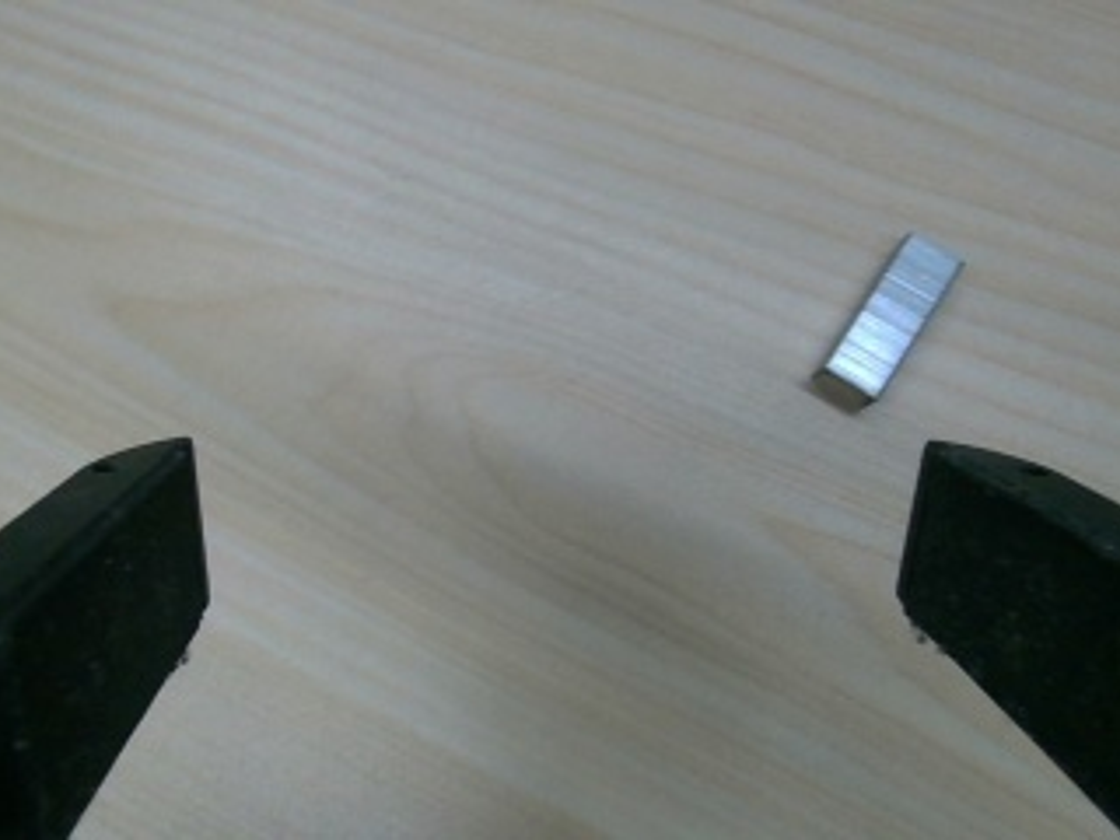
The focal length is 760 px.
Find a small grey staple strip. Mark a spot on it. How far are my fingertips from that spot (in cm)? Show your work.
Where the fingertips would meet: at (542, 463), depth ≈ 11.2 cm
Small grey staple strip: at (922, 271), depth ≈ 15.8 cm
Forward = object depth − fingertip depth = 15.8 − 11.2 = 4.6 cm
Right of the fingertips ≈ 8.3 cm
Down from the fingertips ≈ -3.7 cm
Total distance = √(forward² + right² + down²) = √(4.6² + 8.3² + (-3.7)²) = 10.2 cm
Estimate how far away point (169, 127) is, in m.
0.195
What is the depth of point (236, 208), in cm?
18.8
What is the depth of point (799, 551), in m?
0.156
